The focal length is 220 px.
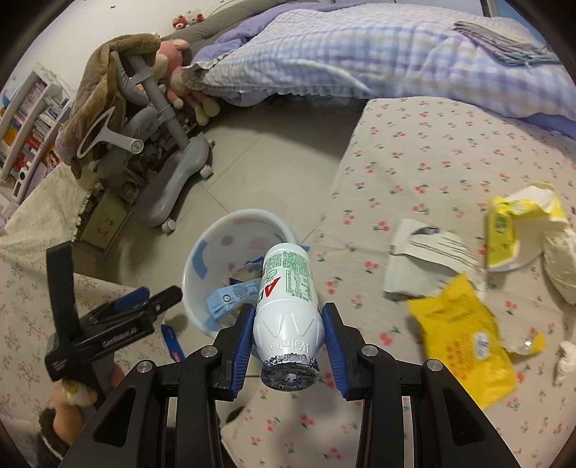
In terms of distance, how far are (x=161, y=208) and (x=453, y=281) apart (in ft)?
3.499

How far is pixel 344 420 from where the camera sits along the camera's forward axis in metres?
0.148

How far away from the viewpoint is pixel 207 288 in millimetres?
344

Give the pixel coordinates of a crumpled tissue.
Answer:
(560,266)

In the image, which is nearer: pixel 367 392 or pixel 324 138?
pixel 367 392

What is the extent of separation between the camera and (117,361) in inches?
14.69

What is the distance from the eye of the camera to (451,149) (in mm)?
204

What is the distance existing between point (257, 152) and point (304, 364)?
986 millimetres

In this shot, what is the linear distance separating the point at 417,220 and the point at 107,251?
1.905m

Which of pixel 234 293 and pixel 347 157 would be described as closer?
pixel 347 157

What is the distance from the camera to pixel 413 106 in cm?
25.9

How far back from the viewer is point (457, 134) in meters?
0.207

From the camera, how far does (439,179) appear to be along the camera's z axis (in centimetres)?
20.0

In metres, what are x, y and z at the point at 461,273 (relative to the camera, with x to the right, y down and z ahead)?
(0.134, 0.015, 0.135)

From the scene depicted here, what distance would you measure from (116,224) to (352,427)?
5.883 ft

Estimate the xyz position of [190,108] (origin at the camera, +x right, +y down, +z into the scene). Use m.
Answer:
(-0.682, -0.992, 1.174)

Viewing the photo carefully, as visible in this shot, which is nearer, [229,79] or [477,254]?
[477,254]

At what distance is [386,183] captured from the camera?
232 mm
